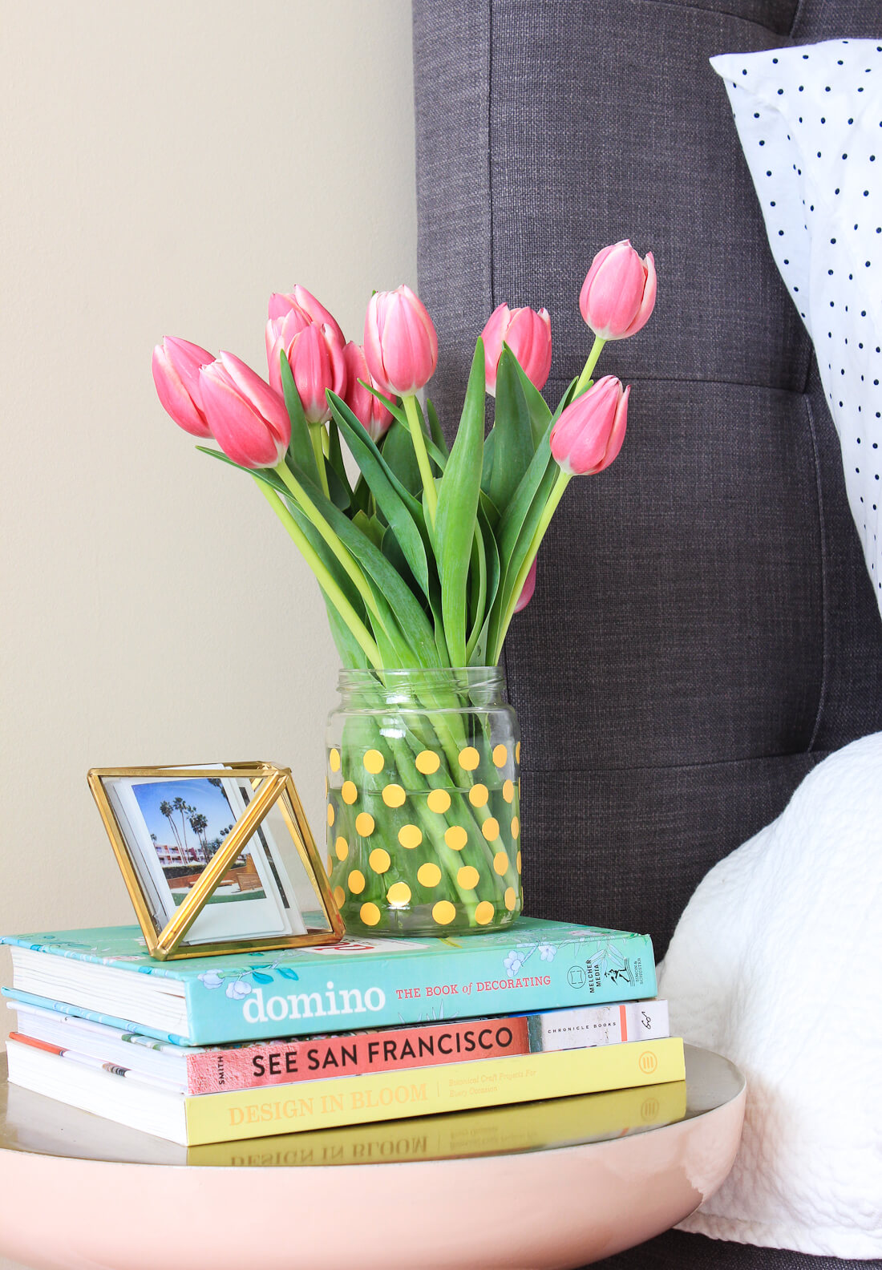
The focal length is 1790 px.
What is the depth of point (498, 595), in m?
1.023
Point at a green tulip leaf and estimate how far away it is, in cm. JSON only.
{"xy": [460, 509], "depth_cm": 96.4}
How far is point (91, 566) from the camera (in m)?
1.214
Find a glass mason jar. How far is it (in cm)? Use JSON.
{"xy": [423, 802], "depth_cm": 95.9}
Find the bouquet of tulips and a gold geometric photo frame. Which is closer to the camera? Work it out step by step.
Bouquet of tulips: at (417, 556), depth ≈ 99.3 cm
Gold geometric photo frame: at (220, 867), depth ≈ 89.8 cm
Compare the depths: 89.8 < 99.3
Answer: gold geometric photo frame
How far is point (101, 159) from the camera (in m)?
1.224
